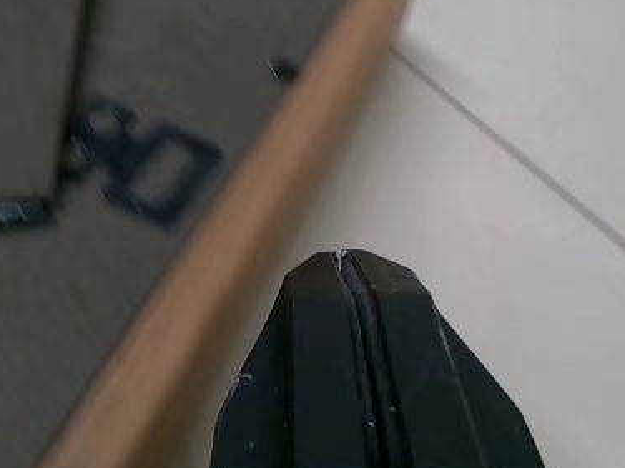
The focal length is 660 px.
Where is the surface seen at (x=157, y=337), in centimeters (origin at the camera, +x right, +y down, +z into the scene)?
(-2.5, 1.7, 10.5)

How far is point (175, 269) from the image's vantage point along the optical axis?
11.3cm

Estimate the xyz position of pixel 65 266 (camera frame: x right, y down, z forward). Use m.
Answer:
(-0.043, 0.006, 0.111)

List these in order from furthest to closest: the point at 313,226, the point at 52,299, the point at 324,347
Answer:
the point at 313,226, the point at 52,299, the point at 324,347

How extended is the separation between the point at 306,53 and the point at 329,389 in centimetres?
9.9

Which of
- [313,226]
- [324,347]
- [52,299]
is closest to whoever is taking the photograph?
[324,347]

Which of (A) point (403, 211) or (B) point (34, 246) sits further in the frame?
(A) point (403, 211)

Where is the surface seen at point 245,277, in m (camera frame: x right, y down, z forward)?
(-0.012, 0.008, 0.120)

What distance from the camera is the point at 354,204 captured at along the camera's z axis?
15.5 cm

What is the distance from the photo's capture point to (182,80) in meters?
0.137

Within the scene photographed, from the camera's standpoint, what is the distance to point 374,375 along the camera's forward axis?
0.066 meters

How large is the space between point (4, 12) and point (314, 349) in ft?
0.377

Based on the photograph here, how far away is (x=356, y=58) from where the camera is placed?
145 millimetres

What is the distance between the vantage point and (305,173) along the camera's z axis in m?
0.133

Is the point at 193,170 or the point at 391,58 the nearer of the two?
the point at 193,170

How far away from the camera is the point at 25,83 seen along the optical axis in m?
0.129

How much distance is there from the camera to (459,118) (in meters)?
0.172

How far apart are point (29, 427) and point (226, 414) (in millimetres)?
46

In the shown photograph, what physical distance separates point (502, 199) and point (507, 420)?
0.101 meters

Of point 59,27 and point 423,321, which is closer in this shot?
point 423,321

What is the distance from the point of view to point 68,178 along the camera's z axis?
0.120 meters

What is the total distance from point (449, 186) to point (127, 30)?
8.3cm

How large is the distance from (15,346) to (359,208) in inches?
3.22
